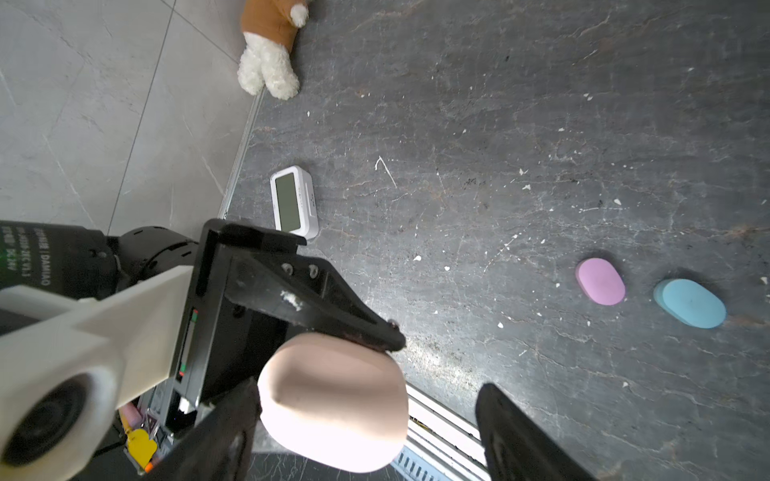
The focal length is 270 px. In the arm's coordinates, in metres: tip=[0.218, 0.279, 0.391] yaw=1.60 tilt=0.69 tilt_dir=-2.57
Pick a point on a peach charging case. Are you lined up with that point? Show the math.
Peach charging case: at (333, 400)
Where the gripper would land if it went straight down: (371, 389)
Error right in the picture ≈ -0.012 m
Error up in the picture ≈ -0.004 m
Picture right, in the arm's axes = (cos(yaw), sin(yaw)) = (cos(1.60), sin(1.60)) = (-0.029, 1.000)
Picture up, in the arm's axes = (-sin(yaw), cos(yaw)) = (-1.000, -0.029)
Move = error right × picture right + error up × picture up = -0.012 × (-0.029, 1.000) + (-0.004) × (-1.000, -0.029) = (0.004, -0.012) m
New position = tip + move = (0.218, 0.279) + (0.004, -0.012) = (0.222, 0.267) m
Length of the move = √(0.004² + (-0.012)²) = 0.013 m
Lined up (within 0.02 m)? 0.013 < 0.02, so yes
